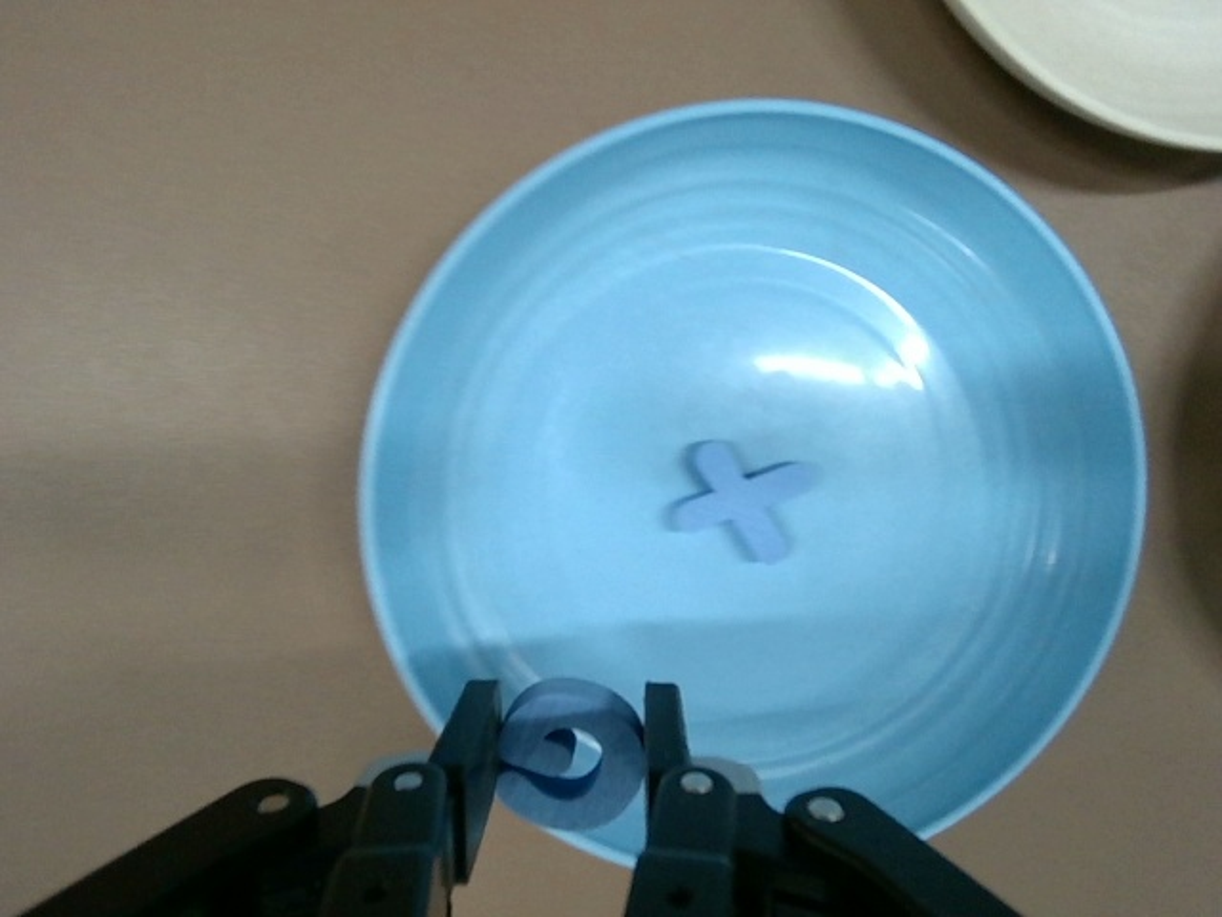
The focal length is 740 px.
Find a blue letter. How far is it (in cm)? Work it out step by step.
Location: (568, 751)
Edges: (571, 679), (571, 830)
Apparent size = 830 - 679 = 151 px
True size ≈ 3.0 cm
Distance from the camera = focal length · true size / apparent size = 740 · 3.0 / 151 = 14.7 cm
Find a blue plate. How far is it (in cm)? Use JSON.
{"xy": [993, 633], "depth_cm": 20.5}
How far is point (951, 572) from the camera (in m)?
0.208
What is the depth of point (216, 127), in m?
0.195
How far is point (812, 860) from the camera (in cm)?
10.3
